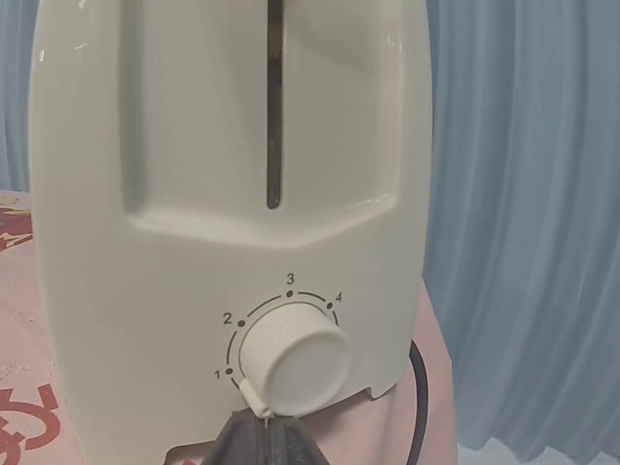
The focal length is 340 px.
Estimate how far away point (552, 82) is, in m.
0.534
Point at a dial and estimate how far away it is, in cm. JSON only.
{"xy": [292, 360], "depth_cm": 8.1}
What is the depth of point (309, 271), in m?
0.091
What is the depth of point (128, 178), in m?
0.070
